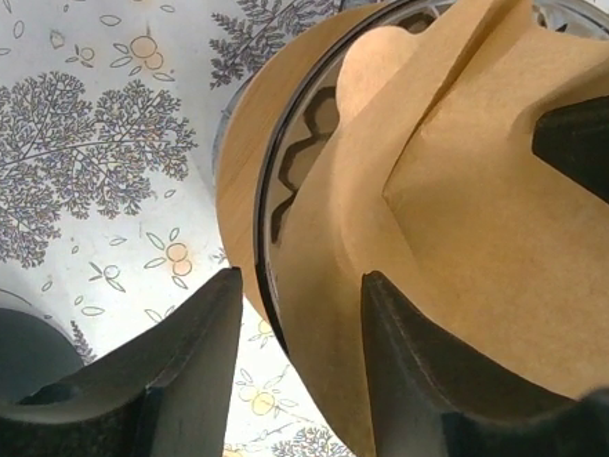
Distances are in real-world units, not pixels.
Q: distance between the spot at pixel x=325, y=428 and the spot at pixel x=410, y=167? approx. 22.0 cm
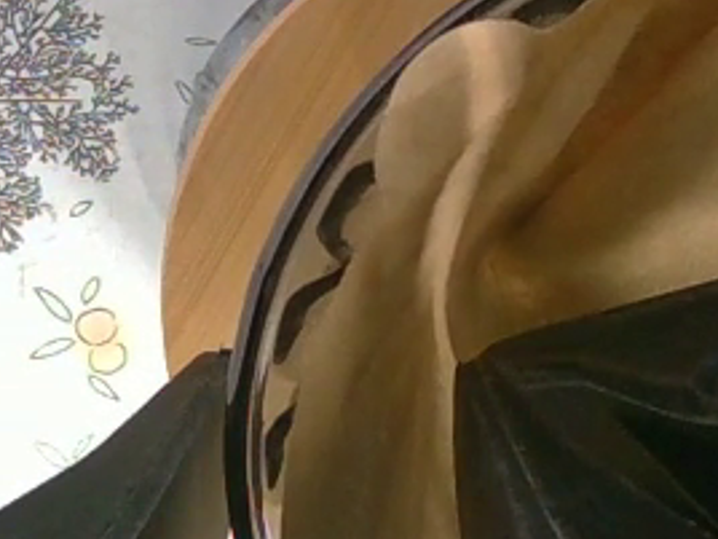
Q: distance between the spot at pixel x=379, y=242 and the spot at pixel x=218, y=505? approx. 3.5 cm
